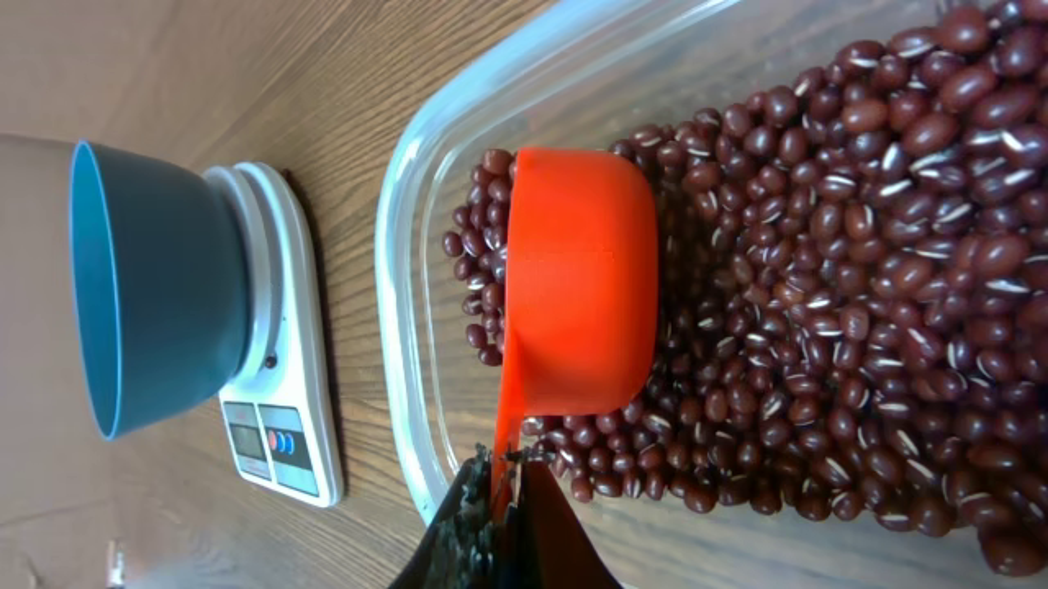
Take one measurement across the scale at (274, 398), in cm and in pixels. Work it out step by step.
Physical size ≈ 21.5 cm
Edges: (244, 162), (288, 495)
Size in the image = √((288 - 244)² + (495 - 162)²) = 336 px
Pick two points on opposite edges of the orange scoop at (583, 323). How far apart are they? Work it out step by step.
Physical size ≈ 3.3 cm
Edges: (506, 318), (656, 328)
Size in the image = √((656 - 506)² + (328 - 318)²) = 150 px
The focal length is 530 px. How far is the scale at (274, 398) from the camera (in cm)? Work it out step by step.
Depth = focal length · physical size / size in the image = 530 · 21.5 / 336 = 33.9 cm
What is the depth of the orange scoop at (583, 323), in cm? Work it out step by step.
Depth = focal length · physical size / size in the image = 530 · 3.3 / 150 = 11.7 cm
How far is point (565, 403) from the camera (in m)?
0.116
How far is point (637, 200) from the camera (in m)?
0.113
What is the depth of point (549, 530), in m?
0.067
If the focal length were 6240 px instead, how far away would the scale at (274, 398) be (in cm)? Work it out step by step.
Depth = focal length · physical size / size in the image = 6240 · 21.5 / 336 = 399.3 cm
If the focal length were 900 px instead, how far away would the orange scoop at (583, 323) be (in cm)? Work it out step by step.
Depth = focal length · physical size / size in the image = 900 · 3.3 / 150 = 19.8 cm
